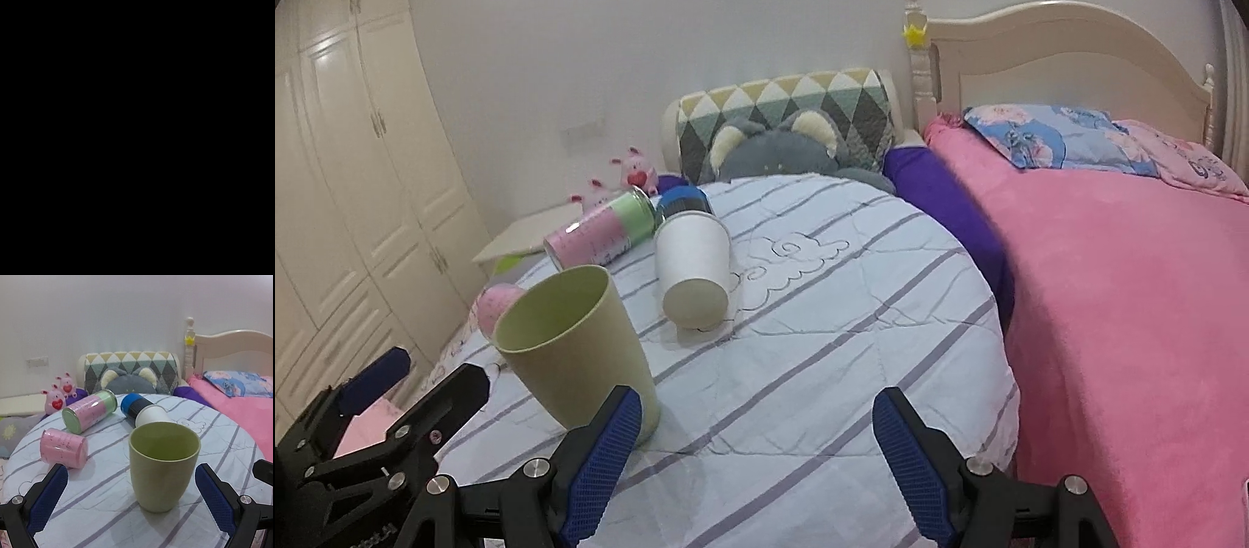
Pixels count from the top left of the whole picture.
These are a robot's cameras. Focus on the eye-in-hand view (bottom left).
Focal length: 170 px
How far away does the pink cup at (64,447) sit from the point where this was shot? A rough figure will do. 23 centimeters.
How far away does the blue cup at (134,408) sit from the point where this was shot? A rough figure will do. 37 centimeters.
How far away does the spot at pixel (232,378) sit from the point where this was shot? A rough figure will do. 113 centimeters.
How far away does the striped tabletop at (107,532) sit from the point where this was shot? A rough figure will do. 16 centimeters.
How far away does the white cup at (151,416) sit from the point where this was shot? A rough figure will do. 32 centimeters.
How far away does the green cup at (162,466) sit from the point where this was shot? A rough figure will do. 14 centimeters.
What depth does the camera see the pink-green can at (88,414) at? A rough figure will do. 35 centimeters.
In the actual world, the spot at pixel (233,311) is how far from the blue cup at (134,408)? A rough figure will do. The distance is about 145 centimeters.
